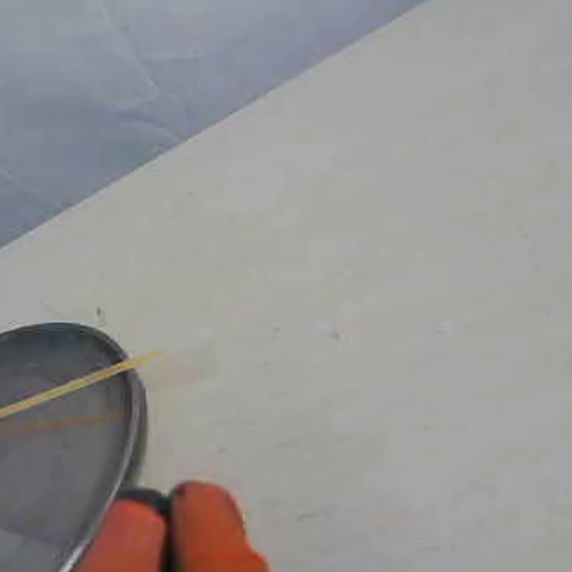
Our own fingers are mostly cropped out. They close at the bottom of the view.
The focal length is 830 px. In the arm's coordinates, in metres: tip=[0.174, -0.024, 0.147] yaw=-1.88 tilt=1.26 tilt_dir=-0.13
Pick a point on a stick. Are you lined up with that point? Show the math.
Stick: pixel (51, 396)
Where the gripper would land if lowered vertically: below the image
Gap right in the image ≈ -0.177 m
Gap up in the image ≈ 0.272 m
Image right, in the arm's axes = (cos(yaw), sin(yaw)) = (cos(-1.88), sin(-1.88)) = (-0.304, -0.953)
Image up, in the arm's axes = (-sin(yaw), cos(yaw)) = (0.953, -0.304)
Move = gap right × image right + gap up × image up = -0.177 × (-0.304, -0.953) + 0.272 × (0.953, -0.304) = (0.313, 0.086) m
Goal = tip + move = (0.174, -0.024) + (0.313, 0.086) = (0.487, 0.062) m
Length of the move = √(0.313² + 0.086²) = 0.325 m
Lined up (within 0.02 m)? 0.325 ≥ 0.02, so no
